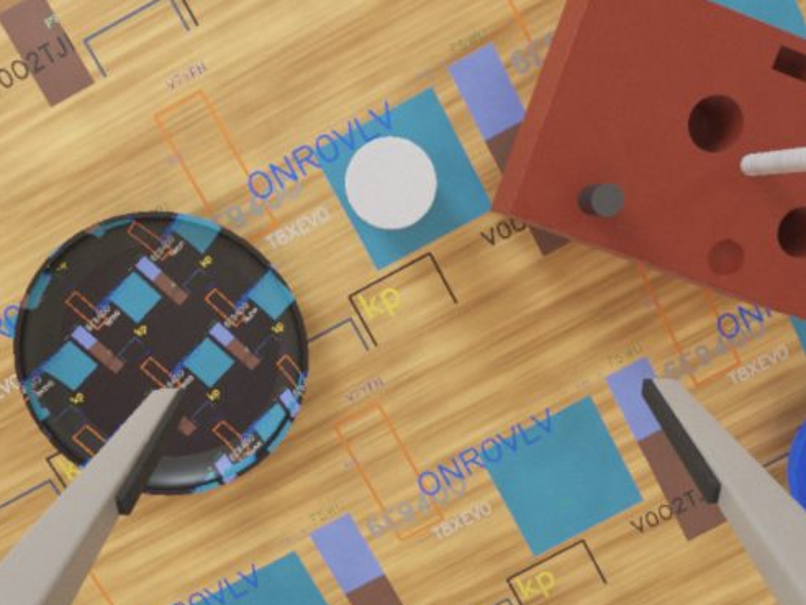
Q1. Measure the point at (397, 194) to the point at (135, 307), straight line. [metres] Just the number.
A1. 0.178

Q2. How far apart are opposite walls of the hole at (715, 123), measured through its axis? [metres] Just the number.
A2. 0.028

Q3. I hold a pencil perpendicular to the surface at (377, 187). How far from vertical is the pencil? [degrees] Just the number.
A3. 0

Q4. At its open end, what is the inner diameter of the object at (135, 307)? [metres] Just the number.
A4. 0.158

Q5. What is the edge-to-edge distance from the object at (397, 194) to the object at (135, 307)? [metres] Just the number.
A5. 0.058

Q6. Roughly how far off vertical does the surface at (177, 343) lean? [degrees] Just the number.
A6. 90

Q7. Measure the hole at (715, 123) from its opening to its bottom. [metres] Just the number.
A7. 0.035

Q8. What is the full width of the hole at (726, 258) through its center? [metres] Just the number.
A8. 0.019

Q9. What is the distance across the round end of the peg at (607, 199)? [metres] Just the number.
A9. 0.015

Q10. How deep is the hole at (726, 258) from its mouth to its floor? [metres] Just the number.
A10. 0.004

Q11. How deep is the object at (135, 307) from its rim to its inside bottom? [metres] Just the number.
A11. 0.013

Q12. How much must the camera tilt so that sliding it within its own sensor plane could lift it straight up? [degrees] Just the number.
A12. 81

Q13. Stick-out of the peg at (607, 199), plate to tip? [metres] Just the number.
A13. 0.022

